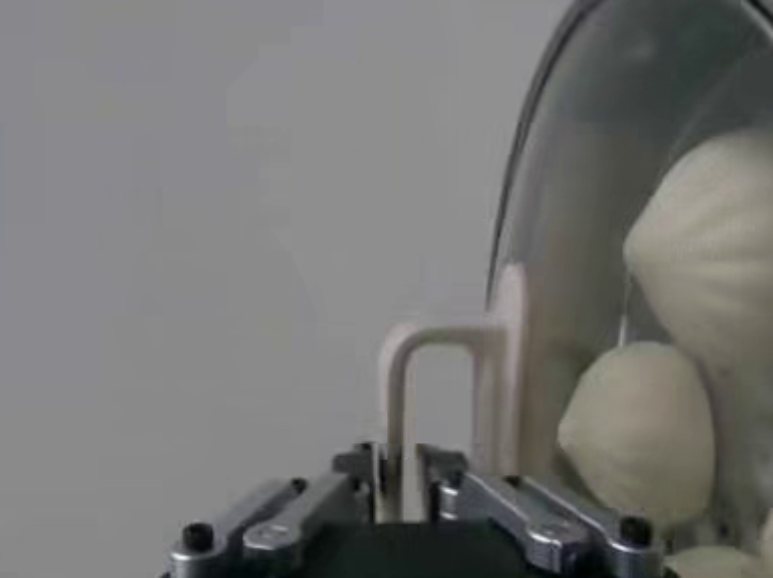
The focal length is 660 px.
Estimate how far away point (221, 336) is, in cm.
54.3
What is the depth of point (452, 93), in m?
0.552
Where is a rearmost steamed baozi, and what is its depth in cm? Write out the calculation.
Location: (633, 436)
Edge pixels: (572, 399), (714, 456)
Apparent size = sqrt((714 - 572)^2 + (456 - 399)^2) = 153 px
True size: about 6.0 cm
Distance from the camera = focal length * true size / apparent size = 660 * 6.0 / 153 = 25.9 cm
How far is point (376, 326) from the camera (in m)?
0.550
